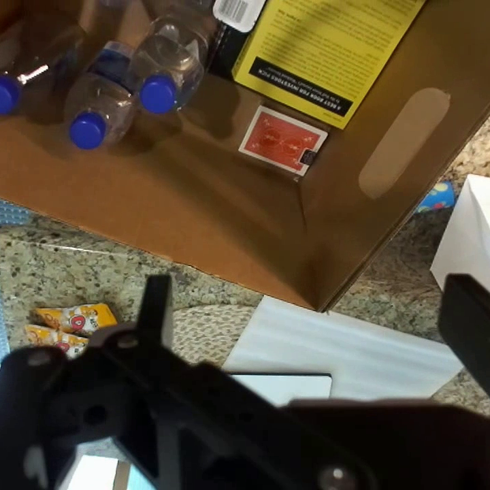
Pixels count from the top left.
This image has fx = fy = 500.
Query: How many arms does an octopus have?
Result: Eight
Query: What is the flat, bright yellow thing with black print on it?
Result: A book
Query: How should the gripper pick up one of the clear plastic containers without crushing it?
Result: Gently, with a light grip
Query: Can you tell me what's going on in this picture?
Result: A gripper hovers over a speckled stone counter with a cardboard box holding blue-capped plastic bottles, a yellow book and a red card pack, with small snack packets and white items nearby.
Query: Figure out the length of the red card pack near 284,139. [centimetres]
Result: 9.0 cm
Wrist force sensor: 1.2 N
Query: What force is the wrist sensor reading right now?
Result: 1.2 N
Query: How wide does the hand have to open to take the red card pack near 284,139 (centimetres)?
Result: 6.3 cm
